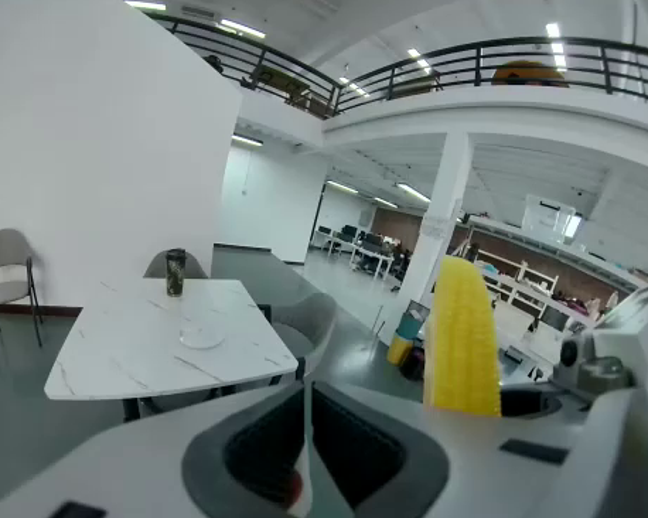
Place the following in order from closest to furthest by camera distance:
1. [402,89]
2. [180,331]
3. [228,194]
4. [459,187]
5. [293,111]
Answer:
[180,331], [459,187], [402,89], [293,111], [228,194]

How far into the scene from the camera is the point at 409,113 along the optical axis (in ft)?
7.424

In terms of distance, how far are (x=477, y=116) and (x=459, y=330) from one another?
8.093 ft

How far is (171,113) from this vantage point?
1206mm

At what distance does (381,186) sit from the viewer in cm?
507.6

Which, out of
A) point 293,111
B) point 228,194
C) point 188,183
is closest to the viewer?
point 188,183

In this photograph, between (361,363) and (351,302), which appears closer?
(361,363)

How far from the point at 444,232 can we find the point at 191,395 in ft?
7.789

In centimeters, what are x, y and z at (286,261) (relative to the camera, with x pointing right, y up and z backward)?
(-92.2, -4.7, -520.4)

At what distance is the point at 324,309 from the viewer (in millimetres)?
1063

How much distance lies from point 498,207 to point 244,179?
17.939ft

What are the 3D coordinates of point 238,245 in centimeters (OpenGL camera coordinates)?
(-187.2, 31.4, -447.1)

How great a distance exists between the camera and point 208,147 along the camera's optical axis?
1.448 m

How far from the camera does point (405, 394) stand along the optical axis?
5.570 ft

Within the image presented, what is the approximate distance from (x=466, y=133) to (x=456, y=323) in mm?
2414

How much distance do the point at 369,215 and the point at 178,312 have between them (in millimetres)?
5588

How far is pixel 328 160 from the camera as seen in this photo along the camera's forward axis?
16.263ft

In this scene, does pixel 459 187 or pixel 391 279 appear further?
pixel 391 279

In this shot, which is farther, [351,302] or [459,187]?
[351,302]

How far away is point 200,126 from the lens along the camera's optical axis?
1.360 m

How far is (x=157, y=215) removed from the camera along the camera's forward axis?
1.368m

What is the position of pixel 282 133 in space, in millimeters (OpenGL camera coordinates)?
(-655, 2088, -3261)

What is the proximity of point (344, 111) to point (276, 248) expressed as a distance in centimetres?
321.5
